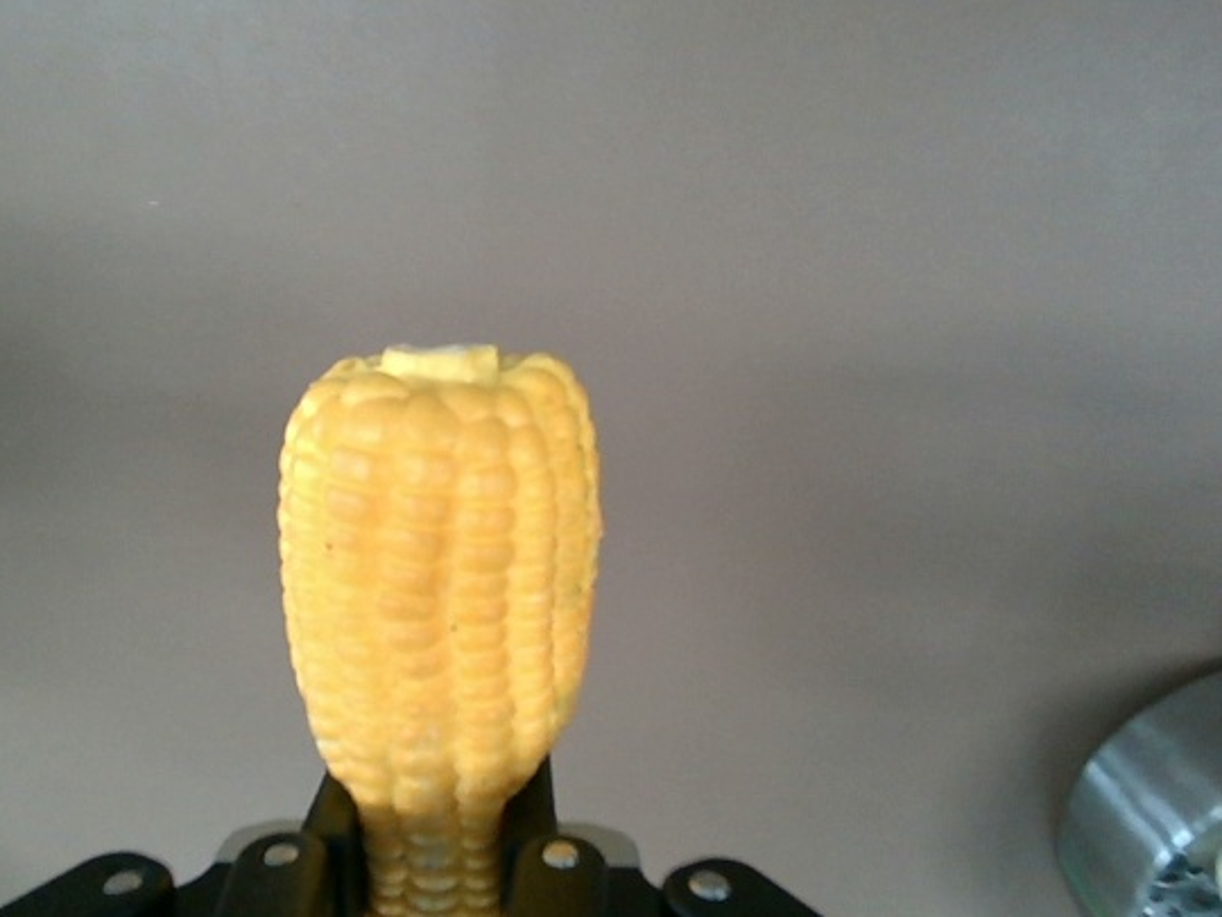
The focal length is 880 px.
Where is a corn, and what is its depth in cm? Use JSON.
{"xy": [437, 469], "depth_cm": 11.1}
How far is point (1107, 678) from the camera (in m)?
0.460
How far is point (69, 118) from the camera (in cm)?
45.4
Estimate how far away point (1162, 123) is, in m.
0.372
